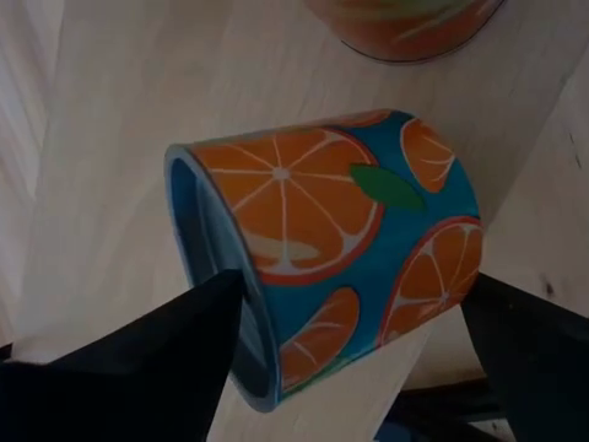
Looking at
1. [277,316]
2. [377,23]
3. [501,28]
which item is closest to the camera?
[277,316]

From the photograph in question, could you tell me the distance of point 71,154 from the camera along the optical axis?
20.4 cm

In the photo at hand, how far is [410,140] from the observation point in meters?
0.105

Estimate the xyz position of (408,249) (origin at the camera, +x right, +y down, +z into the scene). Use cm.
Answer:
(2.6, 0.7, 9.0)

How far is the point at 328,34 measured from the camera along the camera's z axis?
0.144 meters

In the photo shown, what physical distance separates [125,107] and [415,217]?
0.494 ft

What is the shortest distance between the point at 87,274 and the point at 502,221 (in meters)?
0.256

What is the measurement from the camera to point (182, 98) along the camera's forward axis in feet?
0.573

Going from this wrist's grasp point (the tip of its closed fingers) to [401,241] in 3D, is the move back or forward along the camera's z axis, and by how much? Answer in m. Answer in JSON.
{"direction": "back", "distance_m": 0.019}

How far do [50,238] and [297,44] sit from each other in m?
0.165

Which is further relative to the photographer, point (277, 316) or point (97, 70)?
point (97, 70)

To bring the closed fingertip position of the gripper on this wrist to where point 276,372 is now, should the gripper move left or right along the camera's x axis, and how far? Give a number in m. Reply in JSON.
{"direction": "left", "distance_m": 0.022}

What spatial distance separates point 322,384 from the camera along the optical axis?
0.582ft

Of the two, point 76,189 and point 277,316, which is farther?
point 76,189

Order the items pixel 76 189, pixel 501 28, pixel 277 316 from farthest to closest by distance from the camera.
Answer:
pixel 76 189, pixel 501 28, pixel 277 316

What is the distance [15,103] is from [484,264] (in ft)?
1.533

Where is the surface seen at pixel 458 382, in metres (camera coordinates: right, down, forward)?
(0.125, 0.123, 0.293)

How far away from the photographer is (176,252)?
191 mm

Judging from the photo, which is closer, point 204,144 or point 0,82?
point 204,144

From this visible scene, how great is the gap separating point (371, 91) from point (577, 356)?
0.354 ft

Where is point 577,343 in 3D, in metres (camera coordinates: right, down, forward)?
(0.048, 0.021, 0.063)

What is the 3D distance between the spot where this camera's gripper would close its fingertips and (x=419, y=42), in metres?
0.076

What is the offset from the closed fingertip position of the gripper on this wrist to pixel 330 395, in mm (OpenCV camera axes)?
(-2, 58, 68)

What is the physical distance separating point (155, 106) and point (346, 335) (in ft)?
0.463

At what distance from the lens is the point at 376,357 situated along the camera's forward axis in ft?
0.545

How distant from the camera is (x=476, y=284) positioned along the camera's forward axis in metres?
0.098

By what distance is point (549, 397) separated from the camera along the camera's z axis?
2.76 inches
